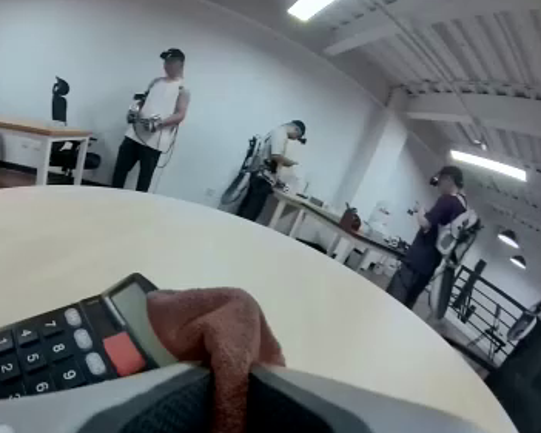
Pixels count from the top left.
1. Estimate how far from the lens point x=332, y=140 is. Give it in m.
~3.5 metres
2. What distance is point x=241, y=124 from the camera at? Give it in m.
~3.0 metres
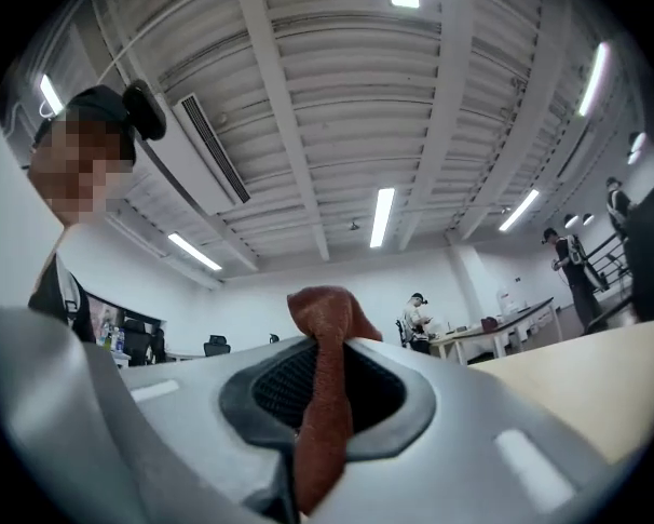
3. Estimate how far from the lens point x=434, y=260 is. Give it in m.
~3.3 metres
4. What distance is point x=214, y=207 from the camera at? Give it in m.
~2.1 metres
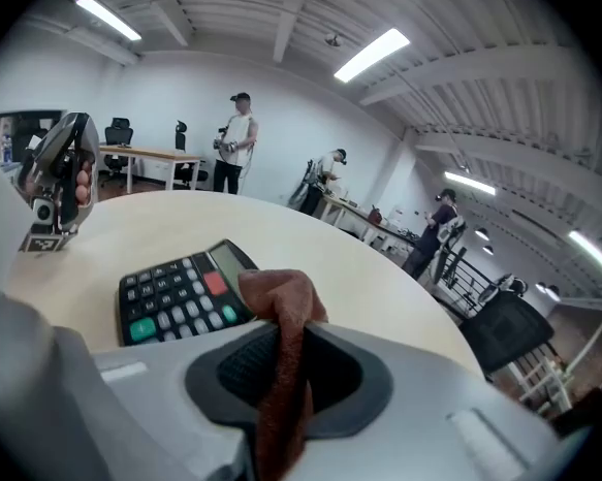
5. Estimate how far from the lens point x=318, y=171 is. Give it in m.
~2.5 metres
6. What distance is point x=268, y=164 from the camera at? Give it in m.
~2.7 metres
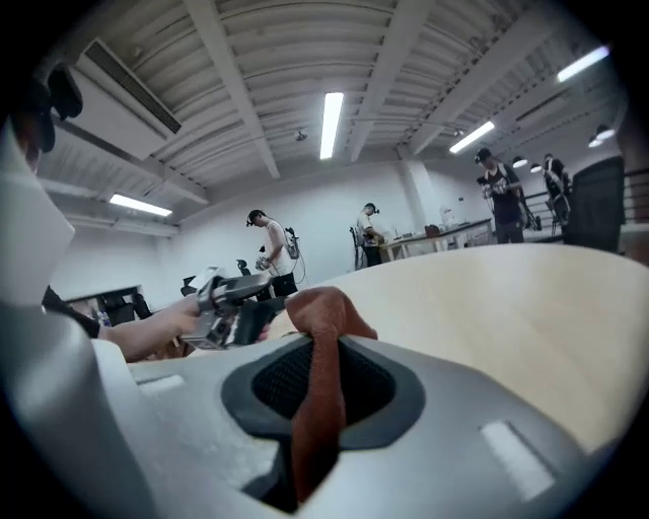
7. Estimate how far from the lens point x=247, y=232 is. Give it in m.
~3.2 metres
8. What distance is point x=408, y=279 from the camera at? Give it in m.
~0.5 metres
